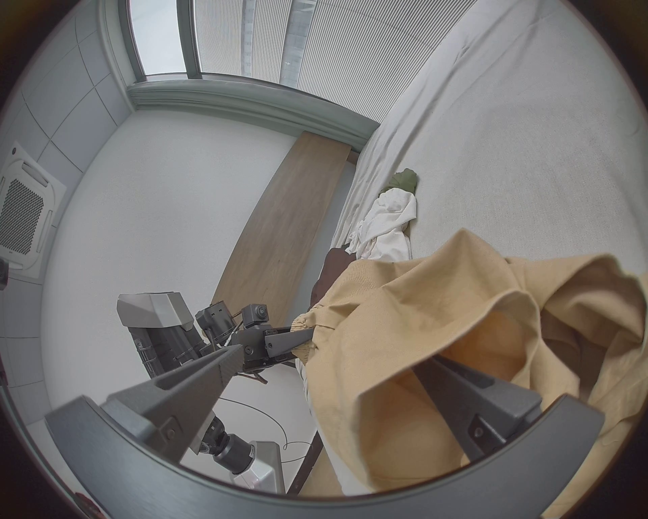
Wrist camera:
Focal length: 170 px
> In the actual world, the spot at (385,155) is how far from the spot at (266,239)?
69.9 cm
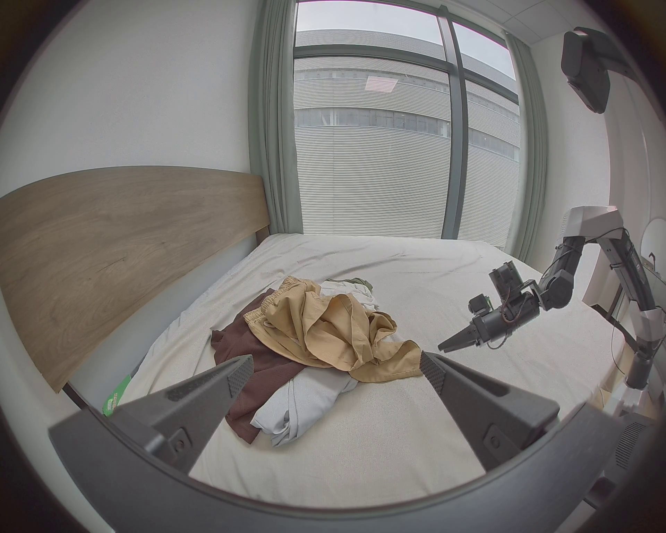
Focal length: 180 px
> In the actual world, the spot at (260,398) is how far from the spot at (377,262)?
76.8 cm
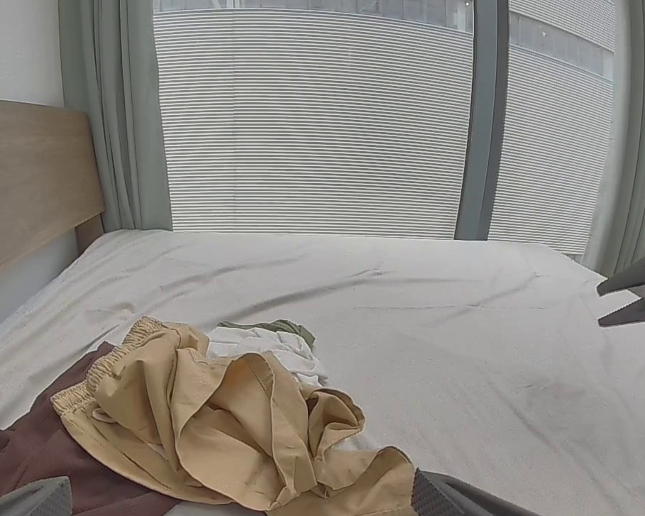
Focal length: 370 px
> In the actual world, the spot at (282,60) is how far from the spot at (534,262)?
123.4 cm
